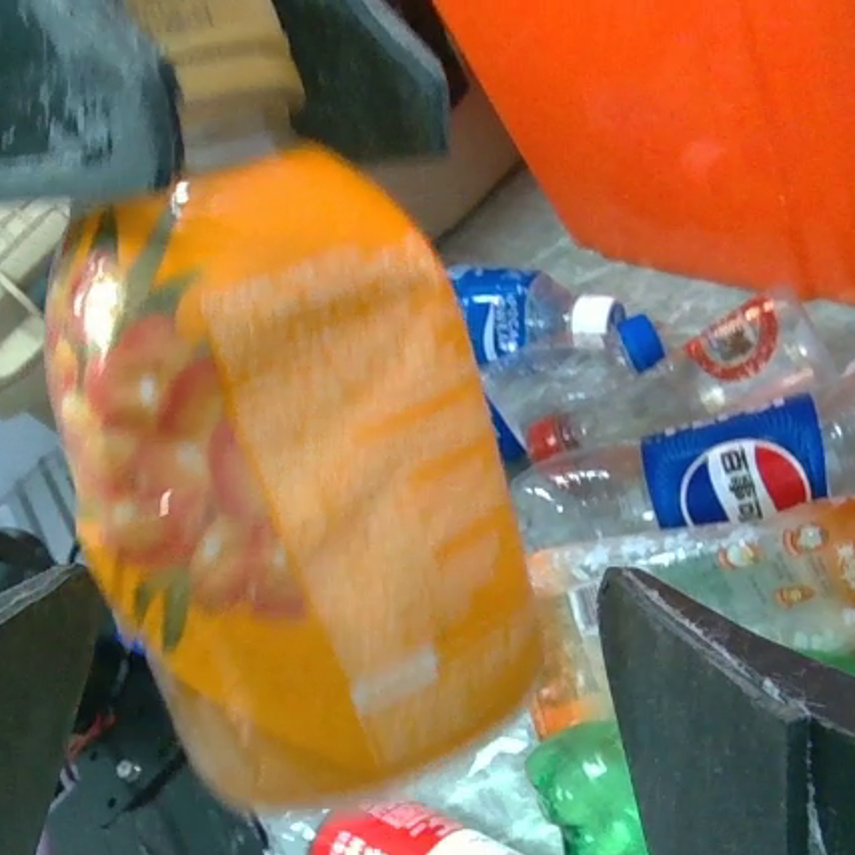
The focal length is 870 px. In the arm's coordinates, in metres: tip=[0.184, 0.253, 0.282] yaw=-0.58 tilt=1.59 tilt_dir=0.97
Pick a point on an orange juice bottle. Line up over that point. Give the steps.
Orange juice bottle: at (299, 535)
Where the gripper would land: (348, 585)
Offset right in the image ≈ 0.016 m, after correcting for the viewing angle (in raw pixels, the point is left of the landing spot)
Offset up in the image ≈ -0.021 m, after correcting for the viewing angle (in raw pixels, the point is above the landing spot)
Image right, in the arm's axes = (cos(yaw), sin(yaw)) = (cos(-0.58), sin(-0.58)) = (0.836, -0.548)
Image up, in the arm's axes = (-sin(yaw), cos(yaw)) = (0.548, 0.836)
Move = offset right × image right + offset up × image up = 0.016 × (0.836, -0.548) + (-0.021) × (0.548, 0.836) = (0.002, -0.026) m
Goal = tip + move = (0.184, 0.253) + (0.002, -0.026) = (0.186, 0.227) m
Length of the move = √(0.002² + (-0.026)²) = 0.026 m
Lined up already (within 0.02 m)? 0.026 ≥ 0.02, so no
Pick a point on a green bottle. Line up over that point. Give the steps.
Green bottle: at (575, 765)
Where the gripper would land: (348, 585)
Offset right in the image ≈ -0.030 m, after correcting for the viewing angle (in raw pixels, the point is right of the landing spot)
Offset up in the image ≈ 0.051 m, after correcting for the viewing angle (in raw pixels, the point is below the landing spot)
Image right, in the arm's axes = (cos(yaw), sin(yaw)) = (cos(-0.58), sin(-0.58)) = (0.836, -0.548)
Image up, in the arm's axes = (-sin(yaw), cos(yaw)) = (0.548, 0.836)
Move = offset right × image right + offset up × image up = -0.030 × (0.836, -0.548) + 0.051 × (0.548, 0.836) = (0.003, 0.059) m
Goal = tip + move = (0.184, 0.253) + (0.003, 0.059) = (0.187, 0.312) m
Length of the move = √(0.003² + 0.059²) = 0.059 m
Lined up already (within 0.02 m)? 0.059 ≥ 0.02, so no
